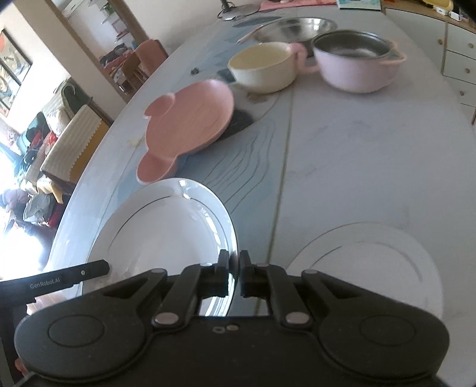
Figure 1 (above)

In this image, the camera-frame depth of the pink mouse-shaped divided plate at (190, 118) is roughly 0.373 m.
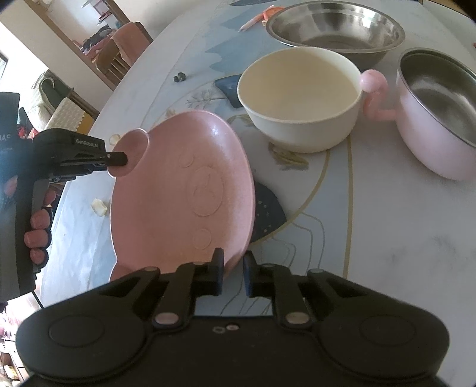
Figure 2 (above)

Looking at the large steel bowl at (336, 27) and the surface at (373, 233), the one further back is the large steel bowl at (336, 27).
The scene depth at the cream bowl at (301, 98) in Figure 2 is 0.216 m.
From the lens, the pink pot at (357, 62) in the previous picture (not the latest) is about 0.207 m away.
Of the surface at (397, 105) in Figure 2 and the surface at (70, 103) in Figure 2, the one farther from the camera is the surface at (70, 103) in Figure 2.
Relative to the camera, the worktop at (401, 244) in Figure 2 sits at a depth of 0.142 m.
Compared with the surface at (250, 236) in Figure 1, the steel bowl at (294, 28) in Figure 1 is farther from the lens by 0.151 m.
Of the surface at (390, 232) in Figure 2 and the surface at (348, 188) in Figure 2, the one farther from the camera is the surface at (348, 188) in Figure 2.
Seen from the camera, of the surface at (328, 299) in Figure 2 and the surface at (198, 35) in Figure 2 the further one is the surface at (198, 35) in Figure 2.
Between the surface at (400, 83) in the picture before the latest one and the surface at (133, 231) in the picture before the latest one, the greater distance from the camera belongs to the surface at (400, 83) in the picture before the latest one.
